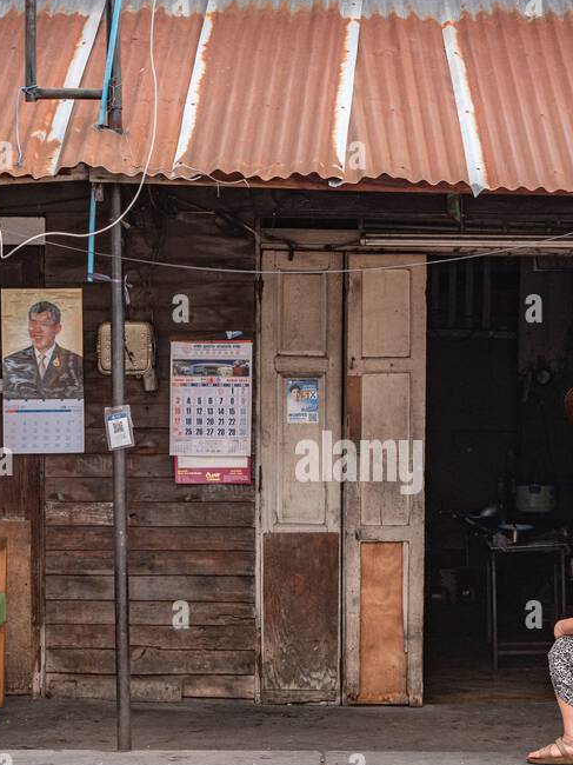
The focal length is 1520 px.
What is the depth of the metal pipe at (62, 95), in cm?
788.3
